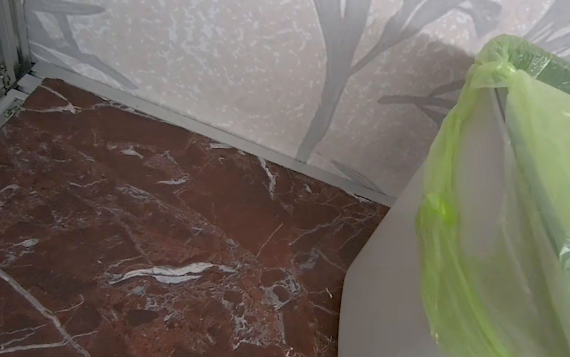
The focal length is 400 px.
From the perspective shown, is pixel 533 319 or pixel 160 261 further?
pixel 160 261

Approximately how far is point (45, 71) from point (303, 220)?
0.373 meters

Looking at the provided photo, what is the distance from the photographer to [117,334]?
1.245 ft

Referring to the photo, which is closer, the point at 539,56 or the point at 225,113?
the point at 539,56

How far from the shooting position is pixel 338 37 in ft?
1.535

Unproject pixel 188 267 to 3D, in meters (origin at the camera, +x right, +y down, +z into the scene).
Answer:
(-0.100, 0.088, 0.436)

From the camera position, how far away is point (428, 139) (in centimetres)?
54.5

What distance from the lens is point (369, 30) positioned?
455 millimetres

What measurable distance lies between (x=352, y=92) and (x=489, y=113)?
11.52 inches

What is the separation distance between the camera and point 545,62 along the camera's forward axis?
1.004 ft

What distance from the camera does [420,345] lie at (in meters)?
0.275

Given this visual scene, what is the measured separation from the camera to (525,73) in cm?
30.8

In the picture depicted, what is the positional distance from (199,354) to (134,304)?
0.077 meters

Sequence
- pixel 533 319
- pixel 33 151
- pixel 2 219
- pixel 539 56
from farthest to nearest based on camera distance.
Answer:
pixel 33 151 → pixel 2 219 → pixel 539 56 → pixel 533 319

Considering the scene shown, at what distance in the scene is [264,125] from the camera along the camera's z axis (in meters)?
0.575

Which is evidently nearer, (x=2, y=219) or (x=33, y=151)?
(x=2, y=219)

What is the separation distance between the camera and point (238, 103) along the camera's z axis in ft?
1.827

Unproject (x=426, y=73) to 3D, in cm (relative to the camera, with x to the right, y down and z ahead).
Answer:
(17.4, -11.9, 48.0)

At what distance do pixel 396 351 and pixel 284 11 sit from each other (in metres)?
0.348

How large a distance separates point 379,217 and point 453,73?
8.08 inches

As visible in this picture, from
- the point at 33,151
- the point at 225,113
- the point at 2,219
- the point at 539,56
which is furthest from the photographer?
the point at 225,113

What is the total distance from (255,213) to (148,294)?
0.499ft

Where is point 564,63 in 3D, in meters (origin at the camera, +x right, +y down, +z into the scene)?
(0.228, -0.087, 0.311)
